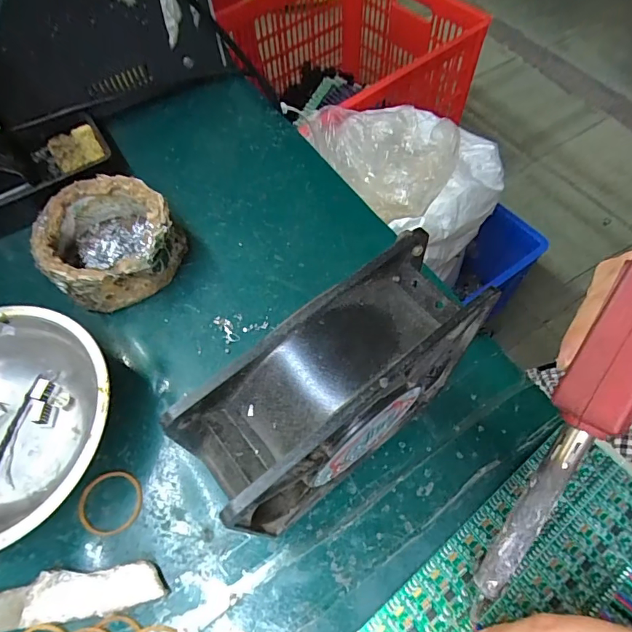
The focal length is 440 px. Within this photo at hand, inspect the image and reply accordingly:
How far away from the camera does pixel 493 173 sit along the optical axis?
76.2 centimetres

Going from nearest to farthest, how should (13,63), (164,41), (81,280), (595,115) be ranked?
(81,280) → (13,63) → (164,41) → (595,115)

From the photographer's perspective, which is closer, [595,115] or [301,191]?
[301,191]

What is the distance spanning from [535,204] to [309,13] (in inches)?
33.22

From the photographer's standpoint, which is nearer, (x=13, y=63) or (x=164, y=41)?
(x=13, y=63)

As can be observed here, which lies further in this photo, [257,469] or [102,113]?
[102,113]

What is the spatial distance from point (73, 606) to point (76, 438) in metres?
0.084

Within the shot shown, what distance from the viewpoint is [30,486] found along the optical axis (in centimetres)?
24.3

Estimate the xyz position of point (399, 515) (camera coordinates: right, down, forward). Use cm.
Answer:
(4.3, 10.4, 23.1)

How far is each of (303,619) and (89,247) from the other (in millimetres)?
267

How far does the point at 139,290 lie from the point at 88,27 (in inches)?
7.82

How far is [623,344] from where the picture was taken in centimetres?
17.5

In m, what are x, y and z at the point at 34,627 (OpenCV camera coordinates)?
(-0.134, 0.148, 0.211)

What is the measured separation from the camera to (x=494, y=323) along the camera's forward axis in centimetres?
109.0

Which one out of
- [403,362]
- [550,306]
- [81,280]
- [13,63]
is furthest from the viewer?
[550,306]

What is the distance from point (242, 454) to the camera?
0.478ft

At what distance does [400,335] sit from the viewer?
15.4 cm

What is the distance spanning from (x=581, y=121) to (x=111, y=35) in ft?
5.638

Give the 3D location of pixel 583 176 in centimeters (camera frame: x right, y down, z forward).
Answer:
(84.5, -44.0, 140.0)

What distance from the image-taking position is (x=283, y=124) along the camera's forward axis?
37.2 centimetres

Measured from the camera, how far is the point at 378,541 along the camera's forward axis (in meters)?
0.225

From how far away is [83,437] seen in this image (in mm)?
254
